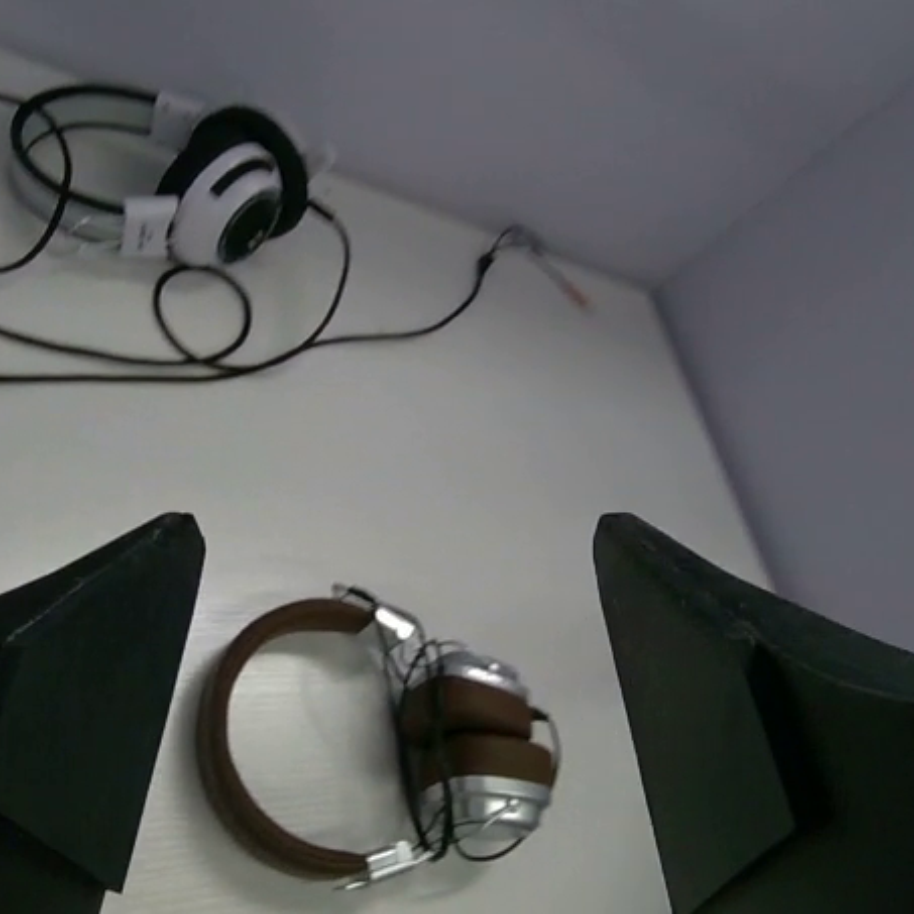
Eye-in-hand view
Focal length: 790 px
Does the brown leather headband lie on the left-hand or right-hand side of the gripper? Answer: Left.
